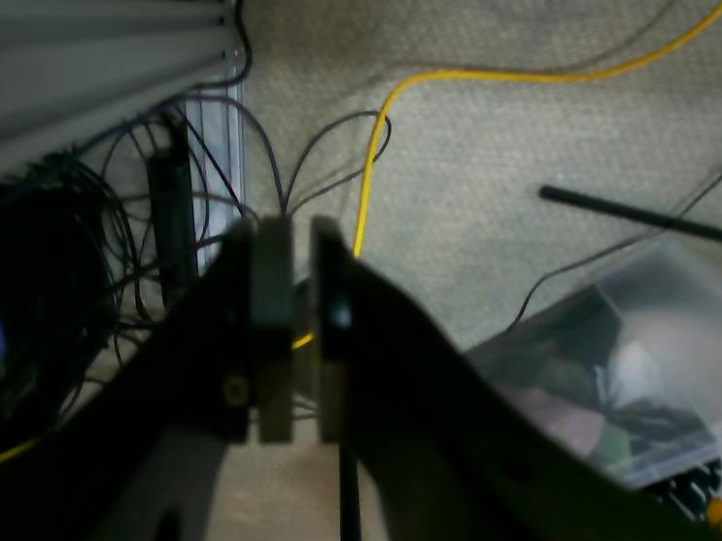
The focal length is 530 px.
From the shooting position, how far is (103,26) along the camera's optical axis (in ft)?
0.81

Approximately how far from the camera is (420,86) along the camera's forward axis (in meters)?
0.61

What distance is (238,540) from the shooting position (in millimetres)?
935

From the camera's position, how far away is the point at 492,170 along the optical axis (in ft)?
2.17

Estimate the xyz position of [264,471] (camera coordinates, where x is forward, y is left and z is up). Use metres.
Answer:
(0.865, 0.162, -0.335)

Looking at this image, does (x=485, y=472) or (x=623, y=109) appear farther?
(x=623, y=109)

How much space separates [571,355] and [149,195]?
22.22 inches

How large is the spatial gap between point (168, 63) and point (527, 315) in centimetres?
57.6

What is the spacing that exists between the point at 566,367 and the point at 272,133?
0.46 meters

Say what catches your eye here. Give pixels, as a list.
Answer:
- yellow cable (452, 76)

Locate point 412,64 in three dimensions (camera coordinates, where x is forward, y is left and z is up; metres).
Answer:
(0.602, -0.054, 0.226)

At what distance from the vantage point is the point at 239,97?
0.60m

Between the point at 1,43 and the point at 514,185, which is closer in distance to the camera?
the point at 1,43

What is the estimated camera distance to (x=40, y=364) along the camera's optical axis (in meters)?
0.57

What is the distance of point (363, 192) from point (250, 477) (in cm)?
52.7

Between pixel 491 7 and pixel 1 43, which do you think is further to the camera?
pixel 491 7

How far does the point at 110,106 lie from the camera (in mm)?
259

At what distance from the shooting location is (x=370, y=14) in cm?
57.4
